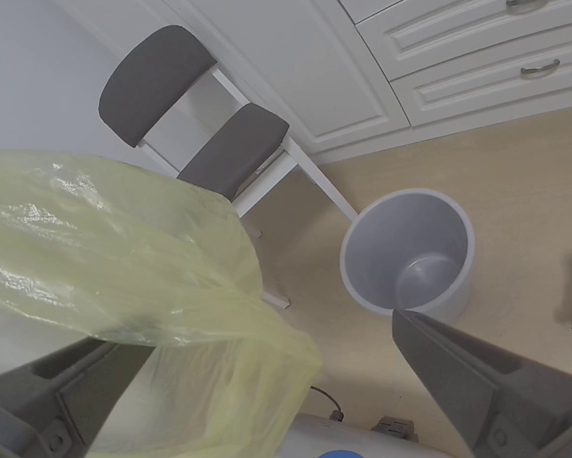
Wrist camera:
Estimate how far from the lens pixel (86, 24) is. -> Somewhere near 23.9 in.
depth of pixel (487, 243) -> I'd estimate 19.8 in.
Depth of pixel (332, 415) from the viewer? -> Looks like 18.6 in.
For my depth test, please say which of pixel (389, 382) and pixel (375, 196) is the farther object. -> Pixel (375, 196) lies farther out.
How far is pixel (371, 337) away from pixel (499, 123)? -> Approximately 27.5 in.
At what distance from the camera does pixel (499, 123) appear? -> Approximately 22.9 in.
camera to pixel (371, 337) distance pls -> It's roughly 23.2 in from the lens.
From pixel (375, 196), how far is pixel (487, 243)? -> About 14.4 in.
